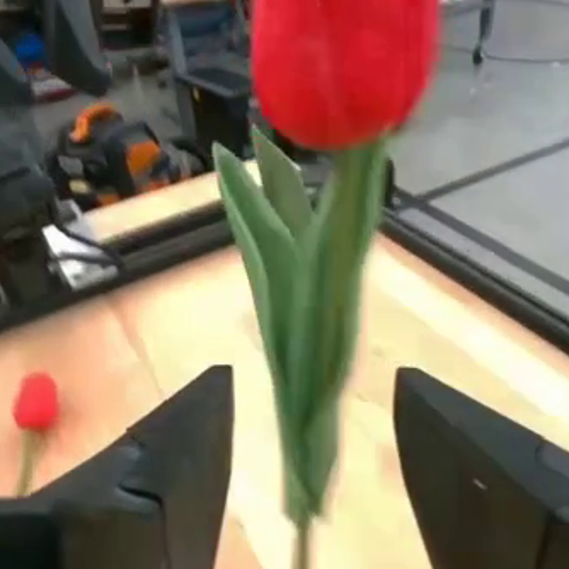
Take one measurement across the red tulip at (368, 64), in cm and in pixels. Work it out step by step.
Actual size ≈ 2.8 cm
Opposite edges: (252, 64), (431, 64)
Size in pixels = 431 - 252 = 179 px
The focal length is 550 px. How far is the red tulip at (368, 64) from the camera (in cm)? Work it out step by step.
Depth = focal length × actual size / size in pixels = 550 × 2.8 / 179 = 8.6 cm
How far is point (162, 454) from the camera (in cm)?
6.8
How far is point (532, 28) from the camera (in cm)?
426.7
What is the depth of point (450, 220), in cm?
220.3
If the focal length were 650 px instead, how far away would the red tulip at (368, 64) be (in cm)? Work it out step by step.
Depth = focal length × actual size / size in pixels = 650 × 2.8 / 179 = 10.2 cm
